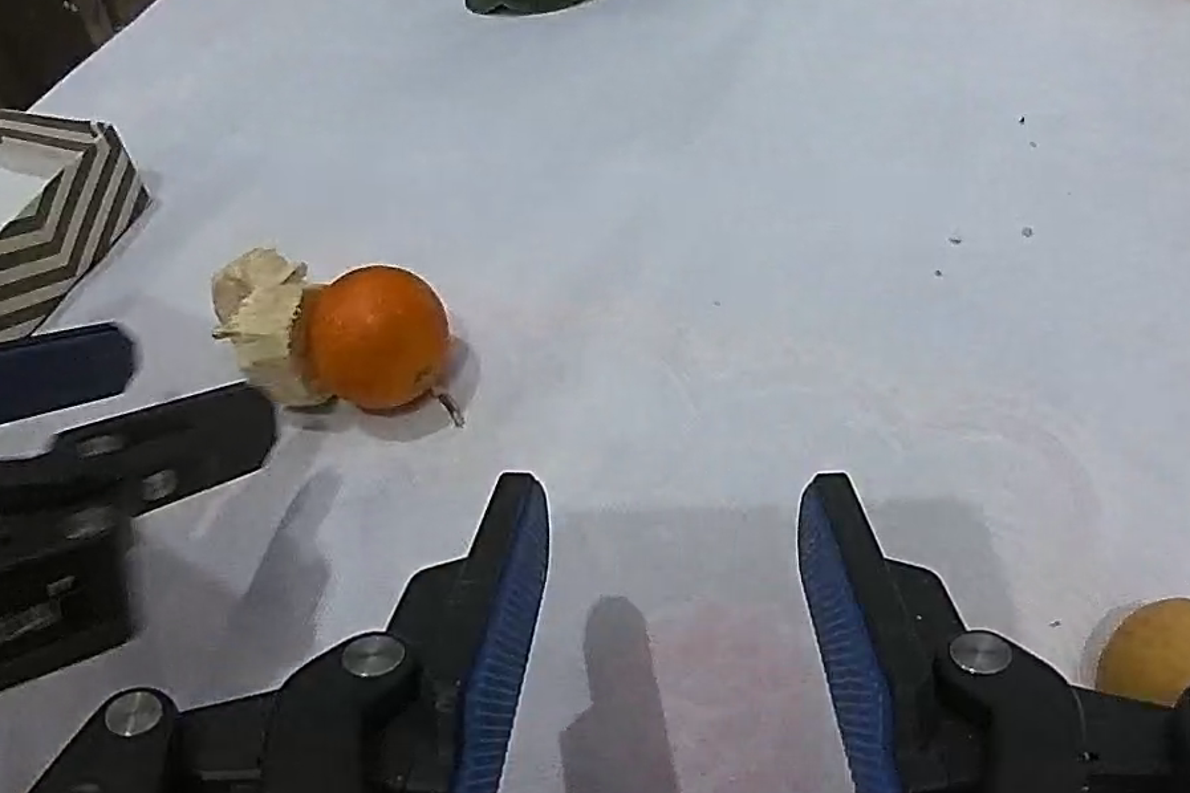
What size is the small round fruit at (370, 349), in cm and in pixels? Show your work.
True size ≈ 3.2 cm
Edge pixels: (370, 267), (370, 410)
Apparent size = 410 - 267 = 143 px
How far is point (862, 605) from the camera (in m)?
0.087
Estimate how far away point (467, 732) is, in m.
0.070
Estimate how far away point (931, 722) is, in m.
0.070
